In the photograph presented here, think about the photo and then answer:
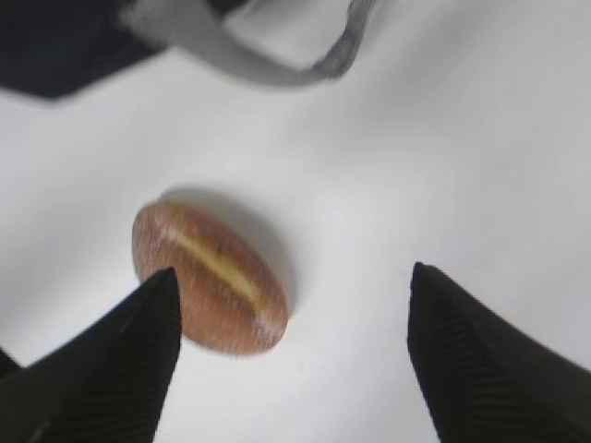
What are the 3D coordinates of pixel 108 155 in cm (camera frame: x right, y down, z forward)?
(-12.4, -3.2, 29.8)

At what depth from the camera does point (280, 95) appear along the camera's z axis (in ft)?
0.966

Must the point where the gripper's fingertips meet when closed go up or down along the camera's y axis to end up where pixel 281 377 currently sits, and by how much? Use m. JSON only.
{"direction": "down", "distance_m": 0.096}

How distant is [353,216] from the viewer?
0.304 m

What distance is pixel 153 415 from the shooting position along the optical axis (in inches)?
3.99

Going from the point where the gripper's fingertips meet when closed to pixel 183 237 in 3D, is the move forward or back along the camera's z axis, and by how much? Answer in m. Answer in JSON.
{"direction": "forward", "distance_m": 0.143}

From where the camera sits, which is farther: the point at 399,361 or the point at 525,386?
the point at 399,361

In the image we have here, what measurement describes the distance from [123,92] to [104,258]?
0.111 m

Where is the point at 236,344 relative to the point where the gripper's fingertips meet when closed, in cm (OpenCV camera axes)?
(-3.4, 5.6, 14.3)

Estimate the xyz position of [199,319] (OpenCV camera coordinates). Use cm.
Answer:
(-5.7, 6.7, 26.2)

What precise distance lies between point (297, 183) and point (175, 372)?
0.516 ft

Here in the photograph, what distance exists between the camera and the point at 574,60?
0.966ft

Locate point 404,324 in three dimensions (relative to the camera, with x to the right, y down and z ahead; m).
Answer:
(0.073, 0.083, 0.313)

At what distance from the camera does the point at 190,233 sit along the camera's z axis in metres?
0.266

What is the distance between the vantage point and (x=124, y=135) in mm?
297

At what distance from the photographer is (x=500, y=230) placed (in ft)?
1.004

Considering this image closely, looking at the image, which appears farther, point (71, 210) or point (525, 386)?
point (71, 210)

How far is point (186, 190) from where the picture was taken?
301 millimetres

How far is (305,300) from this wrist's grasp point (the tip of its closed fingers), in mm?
194

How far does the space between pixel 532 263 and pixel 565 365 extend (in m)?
0.260

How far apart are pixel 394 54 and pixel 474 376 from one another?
0.810ft

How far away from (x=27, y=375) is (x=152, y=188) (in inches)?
9.34

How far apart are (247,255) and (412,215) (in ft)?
0.376

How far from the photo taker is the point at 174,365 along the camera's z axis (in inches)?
4.55
